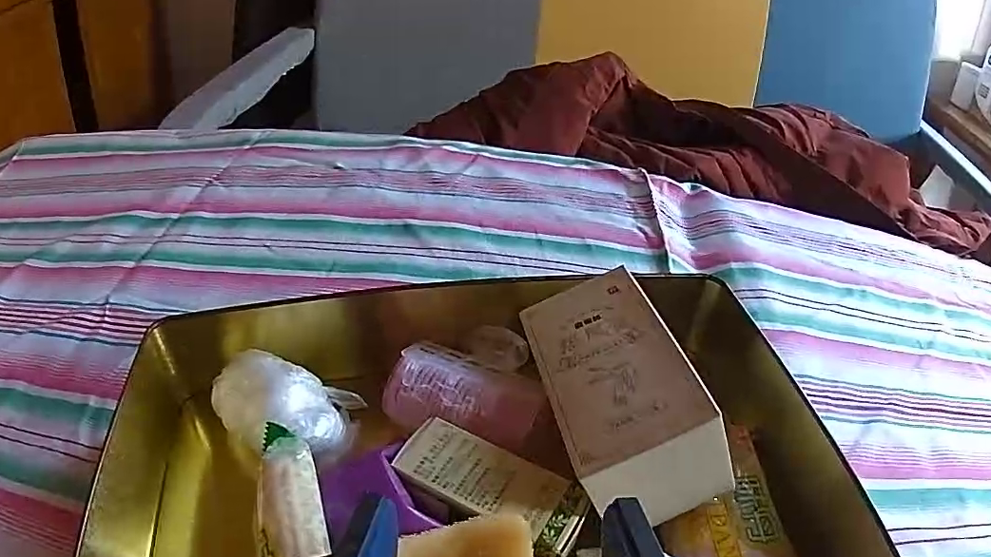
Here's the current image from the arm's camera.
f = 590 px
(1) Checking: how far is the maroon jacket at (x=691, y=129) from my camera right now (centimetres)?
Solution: 56.3
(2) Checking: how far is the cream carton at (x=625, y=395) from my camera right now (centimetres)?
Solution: 19.9
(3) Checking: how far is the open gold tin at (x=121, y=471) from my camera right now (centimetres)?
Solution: 18.9
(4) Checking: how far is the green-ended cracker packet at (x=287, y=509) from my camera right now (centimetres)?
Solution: 17.0
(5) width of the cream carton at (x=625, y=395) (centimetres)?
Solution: 5.1
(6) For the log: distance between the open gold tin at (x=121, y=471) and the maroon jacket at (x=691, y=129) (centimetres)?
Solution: 58.7
